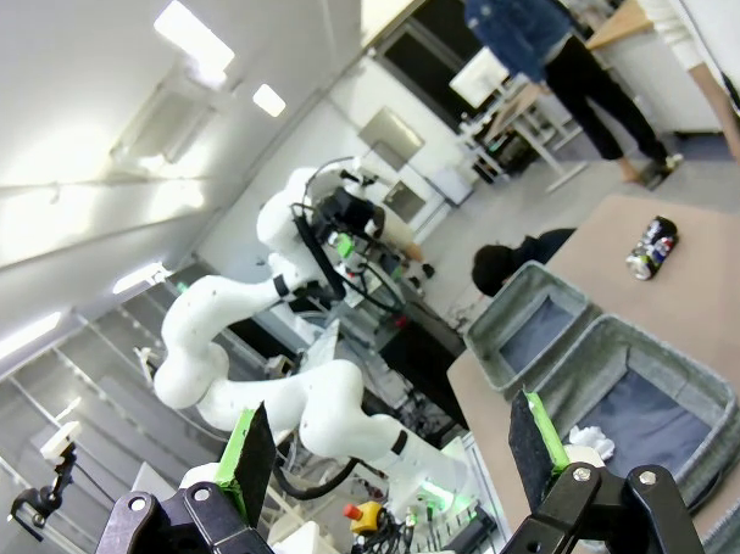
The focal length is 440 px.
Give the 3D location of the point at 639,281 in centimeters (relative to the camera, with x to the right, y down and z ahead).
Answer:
(47.0, 0.4, 68.3)

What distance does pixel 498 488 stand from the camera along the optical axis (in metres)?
0.628

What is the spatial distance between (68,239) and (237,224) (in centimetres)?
306.1

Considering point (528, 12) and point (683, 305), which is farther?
point (528, 12)

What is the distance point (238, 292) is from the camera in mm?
837

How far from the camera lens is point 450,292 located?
400.5 centimetres

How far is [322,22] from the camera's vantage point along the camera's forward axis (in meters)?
3.878

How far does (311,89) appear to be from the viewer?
16.899 feet

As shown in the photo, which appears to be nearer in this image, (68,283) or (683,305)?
(683,305)

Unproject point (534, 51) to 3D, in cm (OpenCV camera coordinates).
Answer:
(84.2, -116.2, 198.4)

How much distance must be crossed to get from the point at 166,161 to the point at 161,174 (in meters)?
0.128

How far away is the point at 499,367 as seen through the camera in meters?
0.880

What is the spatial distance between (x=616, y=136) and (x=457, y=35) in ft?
11.273

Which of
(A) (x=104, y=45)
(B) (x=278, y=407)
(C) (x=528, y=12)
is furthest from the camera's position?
(C) (x=528, y=12)

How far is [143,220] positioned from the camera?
11.596 ft

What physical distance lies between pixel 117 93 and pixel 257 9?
1.274 metres

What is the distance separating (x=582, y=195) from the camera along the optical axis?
309.8 centimetres

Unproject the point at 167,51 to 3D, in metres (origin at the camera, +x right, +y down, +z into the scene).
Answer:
(-1.177, -1.338, 2.204)

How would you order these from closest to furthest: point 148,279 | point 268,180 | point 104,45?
1. point 104,45
2. point 148,279
3. point 268,180

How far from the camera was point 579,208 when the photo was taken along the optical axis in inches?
117.73

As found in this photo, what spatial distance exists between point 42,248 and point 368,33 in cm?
462.2

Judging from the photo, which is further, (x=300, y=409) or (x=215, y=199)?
(x=215, y=199)

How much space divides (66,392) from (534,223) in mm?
3964
